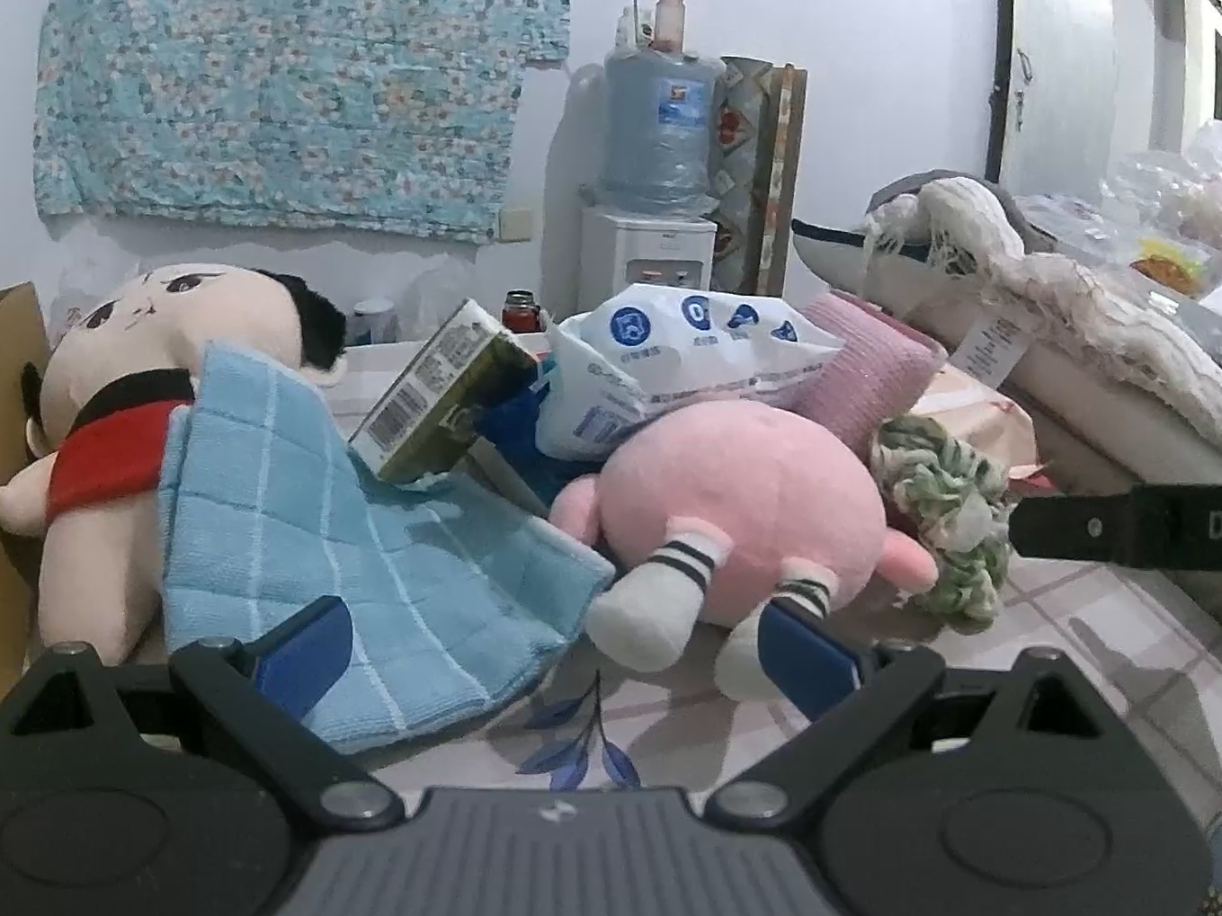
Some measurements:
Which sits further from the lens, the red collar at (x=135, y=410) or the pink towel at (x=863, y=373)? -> the pink towel
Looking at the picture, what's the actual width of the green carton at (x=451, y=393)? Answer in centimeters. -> 3.6 cm
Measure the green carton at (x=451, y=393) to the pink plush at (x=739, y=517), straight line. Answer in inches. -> 4.5 in
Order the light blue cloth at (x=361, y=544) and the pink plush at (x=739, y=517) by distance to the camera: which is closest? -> the pink plush
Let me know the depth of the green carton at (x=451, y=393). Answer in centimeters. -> 24.5 cm
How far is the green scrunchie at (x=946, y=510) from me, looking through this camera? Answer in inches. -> 8.5 in
